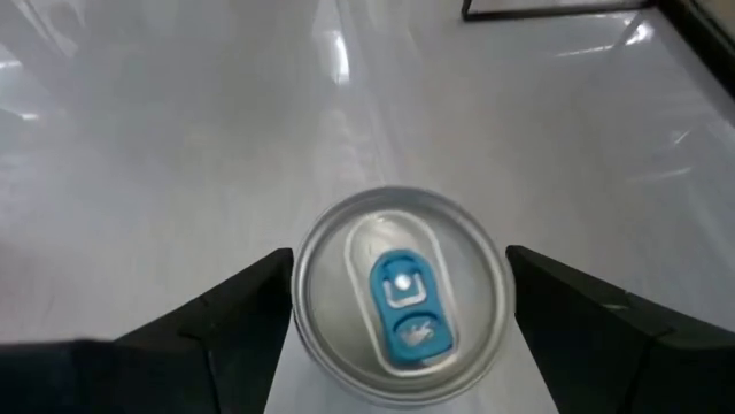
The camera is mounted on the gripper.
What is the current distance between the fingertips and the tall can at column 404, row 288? 0.6 inches
